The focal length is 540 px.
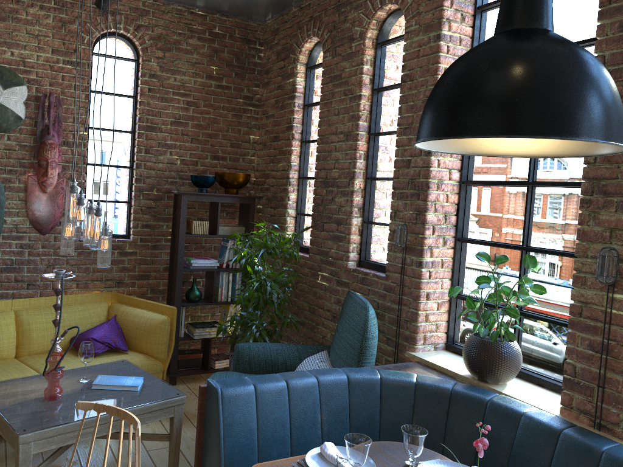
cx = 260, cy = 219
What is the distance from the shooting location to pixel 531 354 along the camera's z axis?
279 centimetres

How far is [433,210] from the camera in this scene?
10.3 ft

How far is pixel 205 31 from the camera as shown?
485 cm

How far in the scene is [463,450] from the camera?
8.12ft

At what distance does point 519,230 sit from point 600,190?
2.26 ft

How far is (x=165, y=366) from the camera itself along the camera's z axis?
419 cm

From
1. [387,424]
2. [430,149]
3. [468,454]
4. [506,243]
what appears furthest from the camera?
[506,243]

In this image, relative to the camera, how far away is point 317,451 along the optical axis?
2.16 m

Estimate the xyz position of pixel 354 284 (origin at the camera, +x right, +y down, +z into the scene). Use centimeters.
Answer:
(65, 45, 369)

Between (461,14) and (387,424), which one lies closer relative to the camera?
(387,424)

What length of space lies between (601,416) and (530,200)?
3.64 feet

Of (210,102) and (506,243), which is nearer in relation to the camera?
(506,243)

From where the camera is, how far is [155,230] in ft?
15.7

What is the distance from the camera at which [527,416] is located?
7.58 ft

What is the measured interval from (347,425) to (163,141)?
3.03 m

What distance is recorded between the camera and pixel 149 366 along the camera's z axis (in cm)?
408

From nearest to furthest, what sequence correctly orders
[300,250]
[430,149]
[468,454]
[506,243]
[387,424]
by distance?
[430,149]
[468,454]
[387,424]
[506,243]
[300,250]

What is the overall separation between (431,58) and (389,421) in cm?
202

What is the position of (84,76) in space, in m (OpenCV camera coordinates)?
(-1.46, -1.18, 4.43)

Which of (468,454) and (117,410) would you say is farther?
(468,454)

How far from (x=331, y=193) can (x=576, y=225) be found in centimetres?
172

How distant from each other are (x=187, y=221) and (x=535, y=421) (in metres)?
3.16

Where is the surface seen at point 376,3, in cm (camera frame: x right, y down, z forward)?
(77, -144, 358)
